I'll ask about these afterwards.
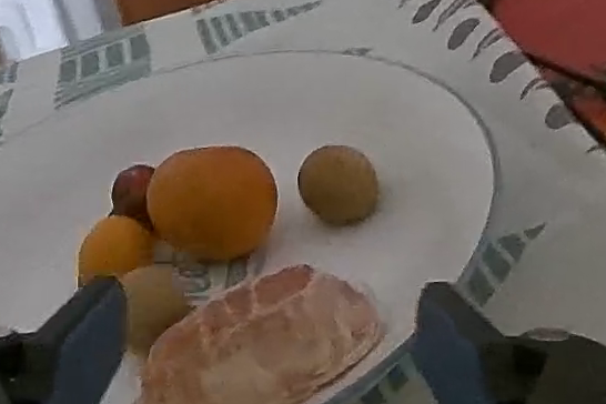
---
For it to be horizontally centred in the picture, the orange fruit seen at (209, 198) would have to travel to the right.
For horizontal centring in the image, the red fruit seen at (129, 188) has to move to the right.
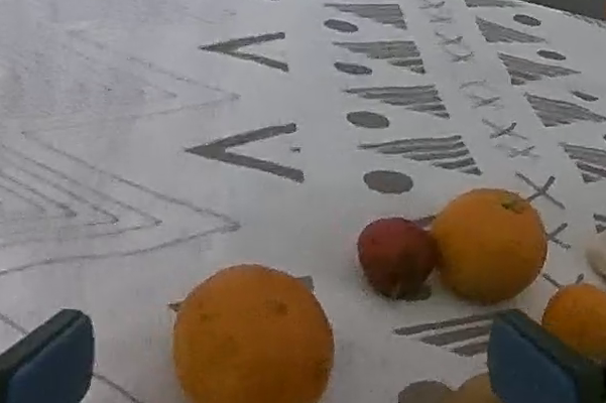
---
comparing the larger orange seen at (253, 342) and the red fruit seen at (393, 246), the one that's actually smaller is the red fruit.
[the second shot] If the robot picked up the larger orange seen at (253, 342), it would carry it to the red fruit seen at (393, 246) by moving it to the right in the frame.
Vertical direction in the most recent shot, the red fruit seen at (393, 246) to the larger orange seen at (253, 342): down.
